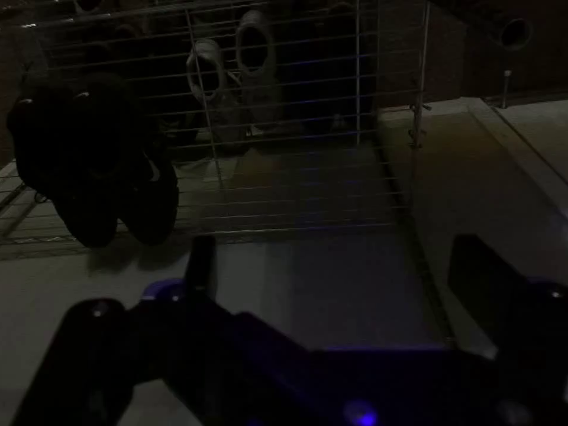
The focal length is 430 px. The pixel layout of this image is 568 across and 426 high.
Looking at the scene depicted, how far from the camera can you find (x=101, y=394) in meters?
0.082

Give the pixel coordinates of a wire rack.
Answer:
[312,224]

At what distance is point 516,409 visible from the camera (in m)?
0.073

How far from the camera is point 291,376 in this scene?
0.080m

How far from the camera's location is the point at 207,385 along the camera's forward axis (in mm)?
98
